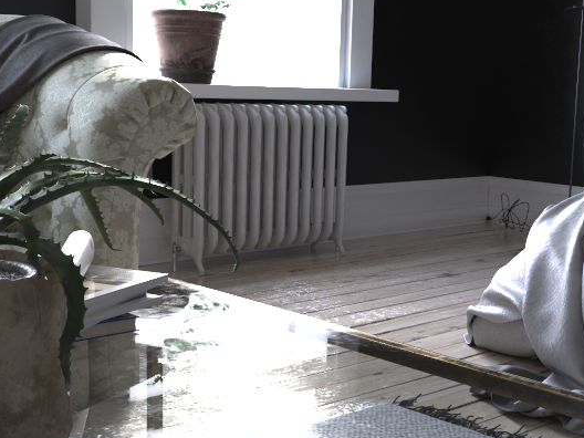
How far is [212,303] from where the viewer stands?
1.71 m

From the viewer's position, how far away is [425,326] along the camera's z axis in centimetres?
387

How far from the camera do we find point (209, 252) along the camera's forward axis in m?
4.88

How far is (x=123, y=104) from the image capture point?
2924 millimetres

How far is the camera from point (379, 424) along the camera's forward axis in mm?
1121

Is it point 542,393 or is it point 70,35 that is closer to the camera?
point 542,393

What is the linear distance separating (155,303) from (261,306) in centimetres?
22

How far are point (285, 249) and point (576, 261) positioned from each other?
2.65m

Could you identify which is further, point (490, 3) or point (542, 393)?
point (490, 3)

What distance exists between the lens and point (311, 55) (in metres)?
5.92

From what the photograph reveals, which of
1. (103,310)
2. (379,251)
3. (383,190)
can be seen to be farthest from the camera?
(383,190)

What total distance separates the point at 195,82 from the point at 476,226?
2.67m

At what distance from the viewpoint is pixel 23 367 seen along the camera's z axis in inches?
37.8

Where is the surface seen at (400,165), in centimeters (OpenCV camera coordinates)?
(70, -34, 625)

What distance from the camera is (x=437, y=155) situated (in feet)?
21.3

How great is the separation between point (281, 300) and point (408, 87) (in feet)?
7.87

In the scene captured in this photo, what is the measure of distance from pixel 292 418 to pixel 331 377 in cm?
17

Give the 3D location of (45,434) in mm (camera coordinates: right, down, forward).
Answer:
(-243, 214, 991)

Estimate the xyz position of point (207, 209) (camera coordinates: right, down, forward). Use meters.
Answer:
(-0.42, -0.05, 5.01)

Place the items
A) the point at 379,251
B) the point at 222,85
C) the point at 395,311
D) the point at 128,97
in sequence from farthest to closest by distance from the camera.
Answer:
1. the point at 379,251
2. the point at 222,85
3. the point at 395,311
4. the point at 128,97

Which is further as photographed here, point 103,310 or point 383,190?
point 383,190

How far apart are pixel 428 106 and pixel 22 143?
3636mm

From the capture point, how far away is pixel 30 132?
10.5ft
